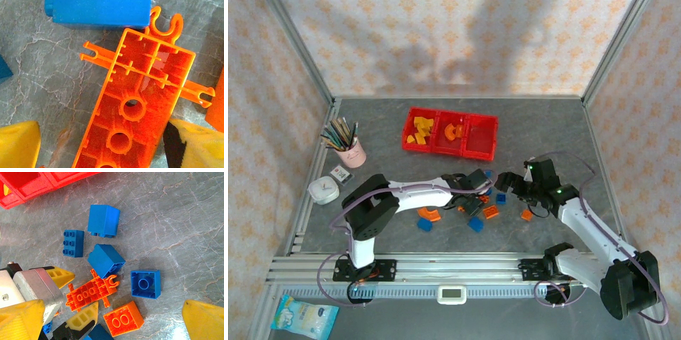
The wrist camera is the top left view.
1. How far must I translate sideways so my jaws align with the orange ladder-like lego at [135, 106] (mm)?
Probably 17 mm to the right.
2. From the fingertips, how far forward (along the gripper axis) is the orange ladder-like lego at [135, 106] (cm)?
About 0.6 cm along the axis.
